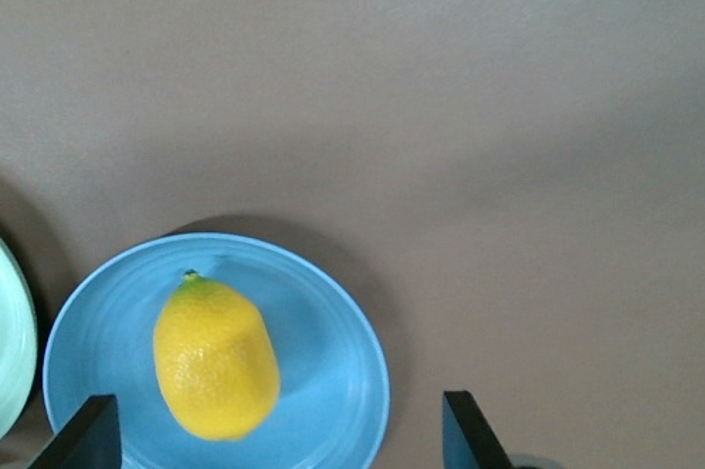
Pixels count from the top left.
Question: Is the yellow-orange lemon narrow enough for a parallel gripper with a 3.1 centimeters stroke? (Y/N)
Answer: N

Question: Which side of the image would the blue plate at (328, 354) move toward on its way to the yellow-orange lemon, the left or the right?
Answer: left

